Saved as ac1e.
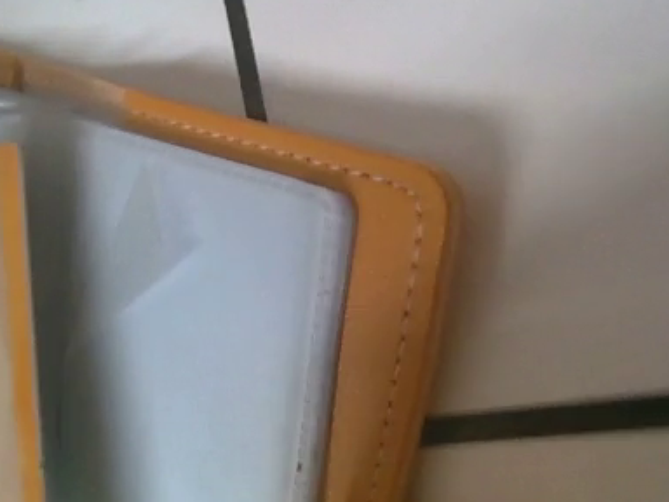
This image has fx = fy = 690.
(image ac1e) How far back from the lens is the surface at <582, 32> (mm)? 73
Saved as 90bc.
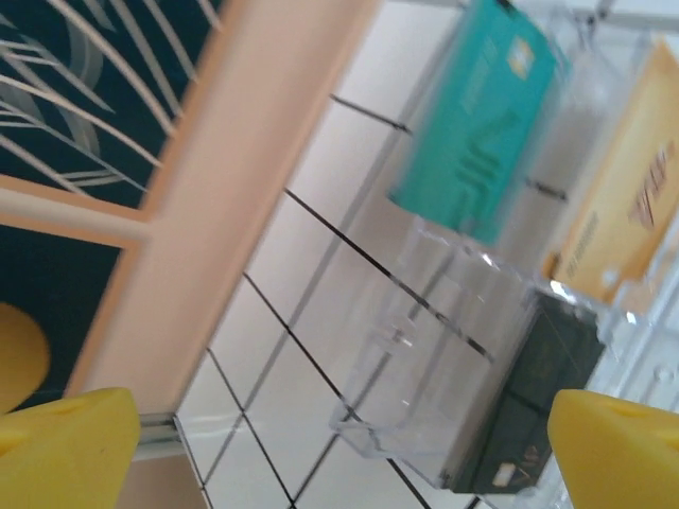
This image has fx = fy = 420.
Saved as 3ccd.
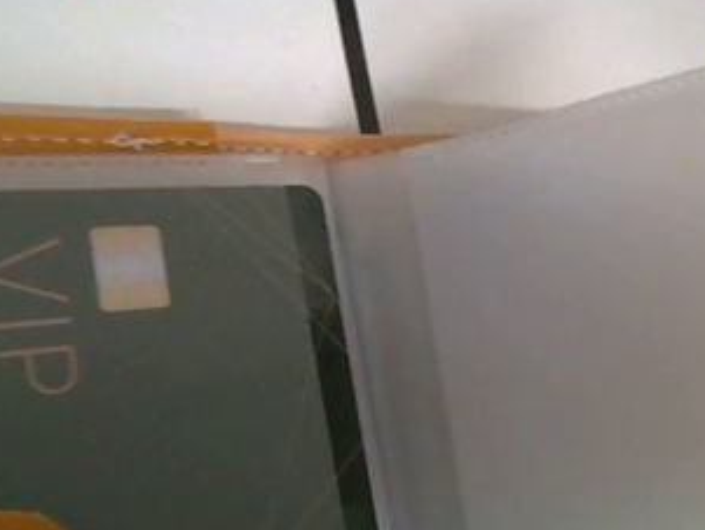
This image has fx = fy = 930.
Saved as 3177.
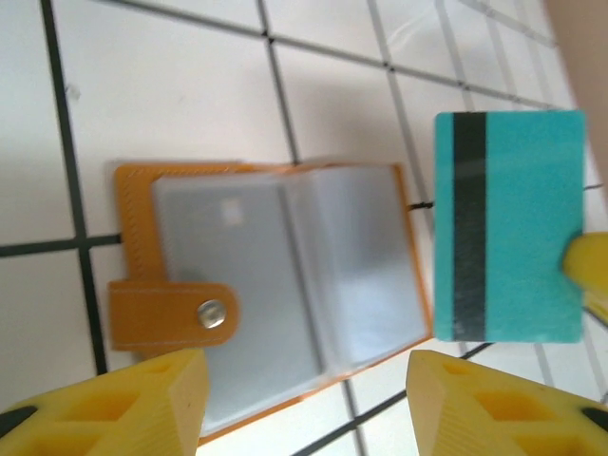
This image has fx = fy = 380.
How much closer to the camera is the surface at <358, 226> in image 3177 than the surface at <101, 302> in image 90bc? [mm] 223
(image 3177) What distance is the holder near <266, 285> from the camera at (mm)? 154
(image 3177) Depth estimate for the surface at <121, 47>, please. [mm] 151
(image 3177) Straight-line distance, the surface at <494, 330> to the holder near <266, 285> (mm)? 89
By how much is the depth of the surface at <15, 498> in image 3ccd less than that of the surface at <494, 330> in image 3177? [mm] 27
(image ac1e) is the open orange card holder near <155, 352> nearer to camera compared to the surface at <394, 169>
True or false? False
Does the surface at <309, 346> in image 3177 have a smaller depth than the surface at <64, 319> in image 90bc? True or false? True
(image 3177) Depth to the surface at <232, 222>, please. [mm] 152
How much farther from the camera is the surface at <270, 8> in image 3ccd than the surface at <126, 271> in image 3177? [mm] 22
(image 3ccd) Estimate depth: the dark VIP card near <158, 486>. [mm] 119
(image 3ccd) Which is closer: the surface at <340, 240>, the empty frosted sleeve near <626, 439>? empty frosted sleeve near <626, 439>
